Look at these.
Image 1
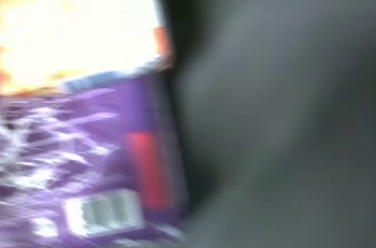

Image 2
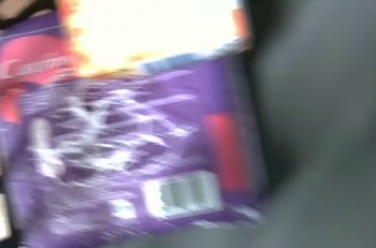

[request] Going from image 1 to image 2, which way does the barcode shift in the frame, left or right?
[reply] right
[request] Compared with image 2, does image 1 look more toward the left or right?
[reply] right
